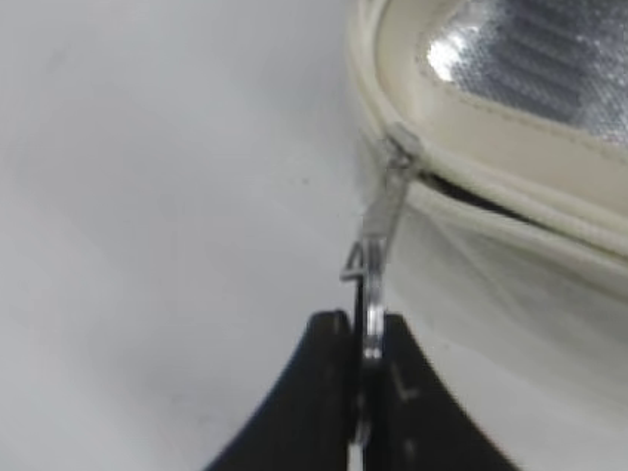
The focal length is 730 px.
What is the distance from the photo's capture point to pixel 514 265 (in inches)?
5.63

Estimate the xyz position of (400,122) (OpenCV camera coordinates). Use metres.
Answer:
(0.017, -0.022, 0.137)

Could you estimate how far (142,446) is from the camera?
0.271 metres

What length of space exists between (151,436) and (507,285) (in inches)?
6.47

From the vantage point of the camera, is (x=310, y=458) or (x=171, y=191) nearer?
(x=310, y=458)

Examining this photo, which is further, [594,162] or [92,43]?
[92,43]

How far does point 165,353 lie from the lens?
282 mm

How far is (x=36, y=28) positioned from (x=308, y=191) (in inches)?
6.77

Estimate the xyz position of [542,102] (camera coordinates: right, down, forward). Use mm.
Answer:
(43, -25, 136)

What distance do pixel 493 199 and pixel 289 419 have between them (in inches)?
2.44

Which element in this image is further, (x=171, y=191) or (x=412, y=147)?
(x=171, y=191)

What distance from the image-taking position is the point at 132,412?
27.6cm

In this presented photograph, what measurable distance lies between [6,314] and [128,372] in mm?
60

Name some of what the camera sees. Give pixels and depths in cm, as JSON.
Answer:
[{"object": "slider", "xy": [399, 151], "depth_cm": 13.7}]

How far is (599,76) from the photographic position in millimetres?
135

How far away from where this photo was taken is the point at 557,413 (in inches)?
9.69

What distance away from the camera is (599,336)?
151 millimetres

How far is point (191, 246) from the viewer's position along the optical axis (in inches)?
11.70
